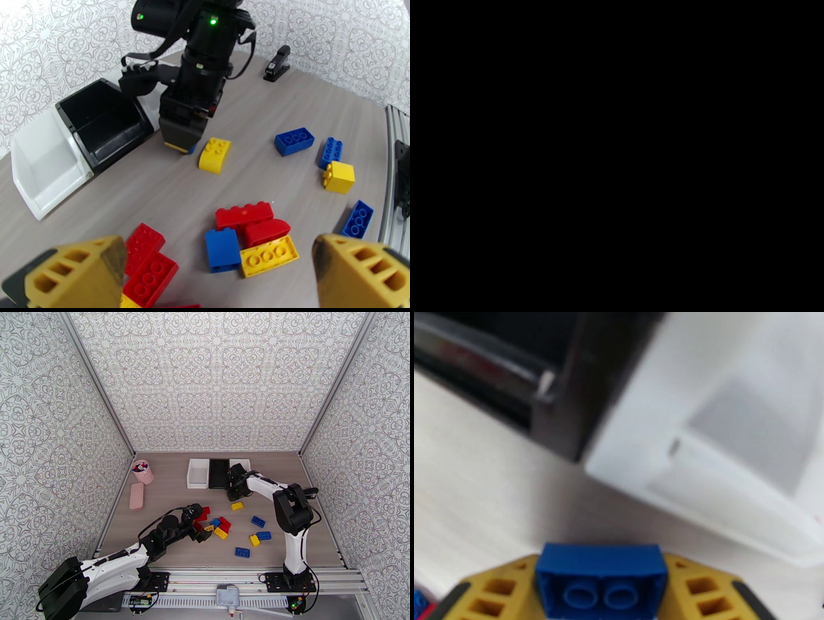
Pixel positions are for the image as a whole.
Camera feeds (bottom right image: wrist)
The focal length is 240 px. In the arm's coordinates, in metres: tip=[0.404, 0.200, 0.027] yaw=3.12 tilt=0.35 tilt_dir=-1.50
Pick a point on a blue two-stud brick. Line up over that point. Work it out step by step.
Blue two-stud brick: at (600, 583)
Where the gripper would land: (607, 567)
Offset right in the picture ~ -0.002 m
Offset up in the picture ~ -0.004 m
Picture right, in the arm's axes = (cos(yaw), sin(yaw)) = (cos(3.12), sin(3.12)) = (-1.000, 0.022)
Picture up, in the arm's axes = (-sin(yaw), cos(yaw)) = (-0.022, -1.000)
Move = offset right * picture right + offset up * picture up = -0.002 * (-1.000, 0.022) + (-0.004) * (-0.022, -1.000) = (0.002, 0.004) m
New position = tip + move = (0.404, 0.200) + (0.002, 0.004) = (0.406, 0.204) m
Distance to move = sqrt(0.002**2 + 0.004**2) = 0.004 m
Lined up to begin with (within 0.02 m)? 0.004 < 0.02, so yes
